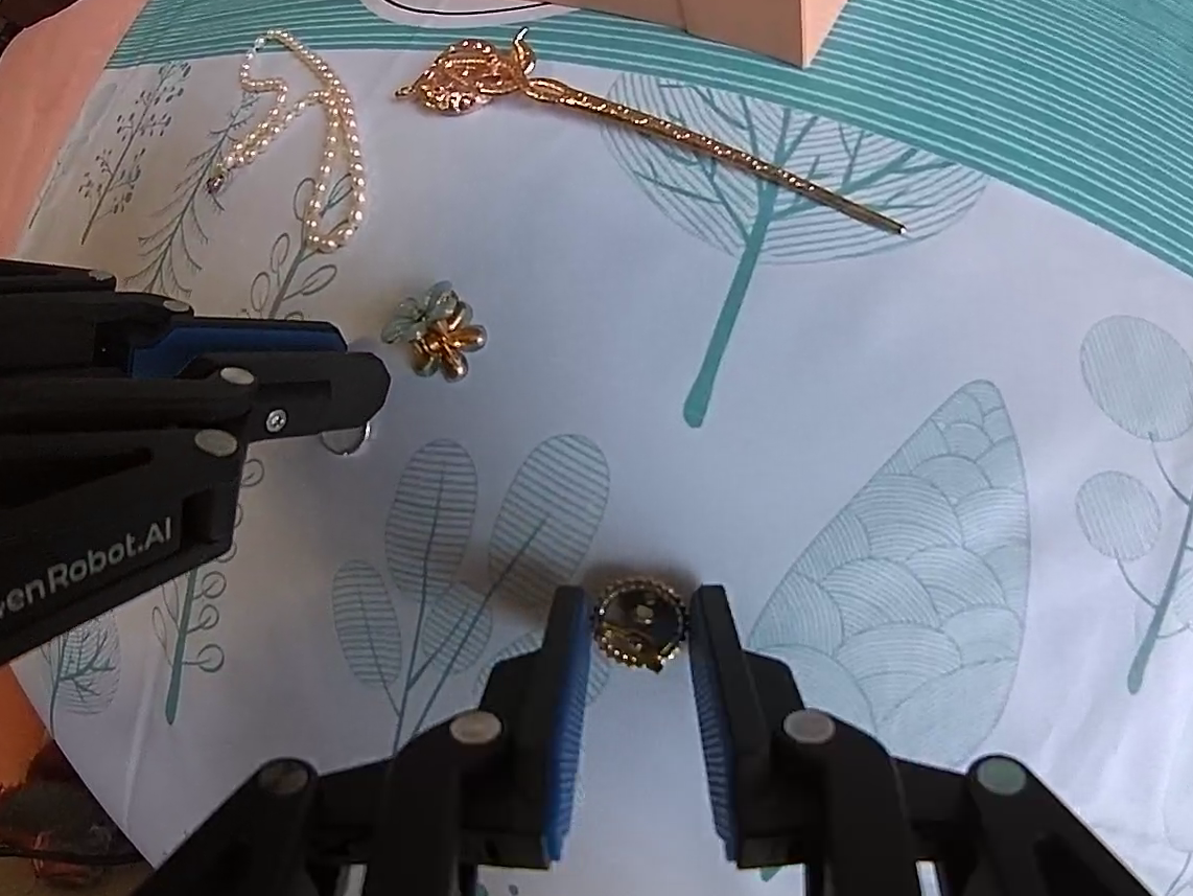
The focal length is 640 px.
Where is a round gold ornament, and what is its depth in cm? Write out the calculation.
Position in the image: (641, 624)
Edges: (622, 665), (659, 580)
Size in the image = √((659 − 622)² + (665 − 580)²) = 93 px
True size ≈ 2.0 cm
Depth = focal length × true size / size in the image = 640 × 2.0 / 93 = 13.8 cm
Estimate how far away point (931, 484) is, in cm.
12.4
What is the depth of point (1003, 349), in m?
0.124
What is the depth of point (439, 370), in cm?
15.3
